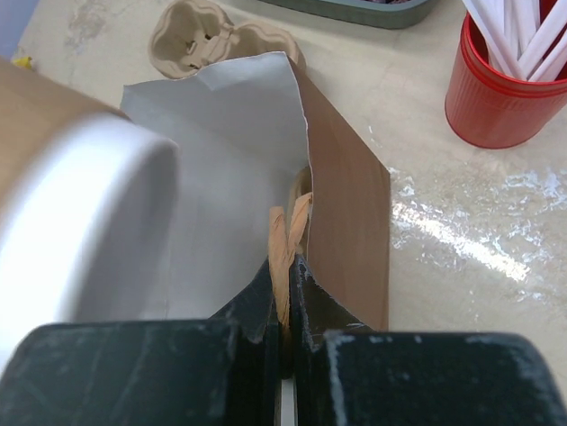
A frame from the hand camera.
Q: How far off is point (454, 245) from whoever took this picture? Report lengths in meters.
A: Approximately 0.381 m.
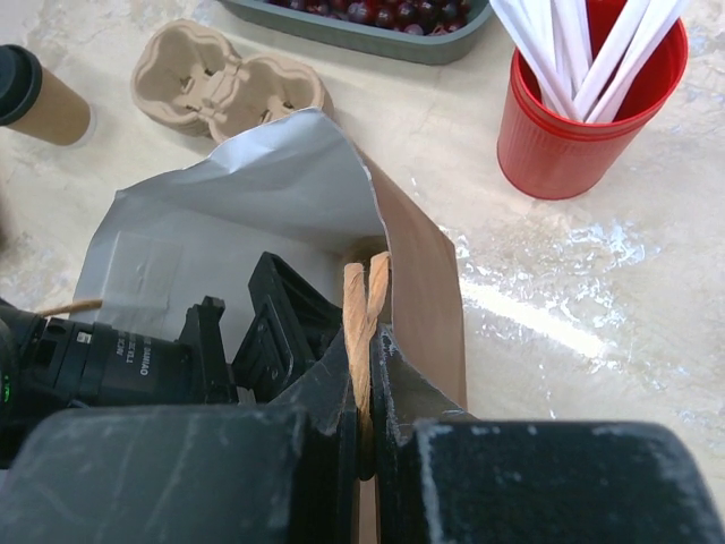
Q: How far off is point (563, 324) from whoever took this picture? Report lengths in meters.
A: Approximately 0.407 m.
